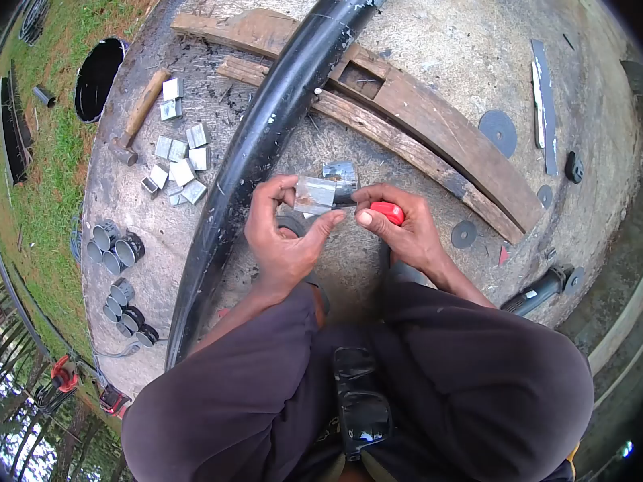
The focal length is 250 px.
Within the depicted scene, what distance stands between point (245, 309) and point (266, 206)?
140 millimetres

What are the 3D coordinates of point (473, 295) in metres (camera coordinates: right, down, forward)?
(0.198, 0.070, 0.273)

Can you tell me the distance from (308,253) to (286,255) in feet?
0.077

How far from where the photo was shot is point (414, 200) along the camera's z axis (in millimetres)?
258

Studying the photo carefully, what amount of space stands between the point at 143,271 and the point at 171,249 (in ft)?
0.430

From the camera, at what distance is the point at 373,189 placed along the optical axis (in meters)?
0.281

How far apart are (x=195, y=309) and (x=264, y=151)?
0.311 m

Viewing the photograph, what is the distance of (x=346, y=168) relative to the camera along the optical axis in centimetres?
35.1

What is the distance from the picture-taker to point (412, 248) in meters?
0.258

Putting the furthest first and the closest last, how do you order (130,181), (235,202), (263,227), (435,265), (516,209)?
(130,181)
(516,209)
(235,202)
(435,265)
(263,227)

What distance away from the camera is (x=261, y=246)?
250 mm

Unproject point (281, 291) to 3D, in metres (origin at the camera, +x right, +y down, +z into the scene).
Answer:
(-0.047, 0.059, 0.283)

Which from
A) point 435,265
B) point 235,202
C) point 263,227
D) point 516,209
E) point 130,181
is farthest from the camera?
point 130,181

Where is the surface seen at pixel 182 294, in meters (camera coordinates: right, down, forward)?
(-0.251, 0.096, 0.391)

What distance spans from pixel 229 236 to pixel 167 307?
0.387 meters

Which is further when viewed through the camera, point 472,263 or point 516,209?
point 472,263

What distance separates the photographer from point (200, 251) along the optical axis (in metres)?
0.343

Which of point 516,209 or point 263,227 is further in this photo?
point 516,209

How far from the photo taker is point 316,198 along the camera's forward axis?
26.3cm

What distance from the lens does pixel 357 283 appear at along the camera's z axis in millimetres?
496

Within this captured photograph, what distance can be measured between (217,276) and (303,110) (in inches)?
11.24

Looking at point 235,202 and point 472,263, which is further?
point 472,263

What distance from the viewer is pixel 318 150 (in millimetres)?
395
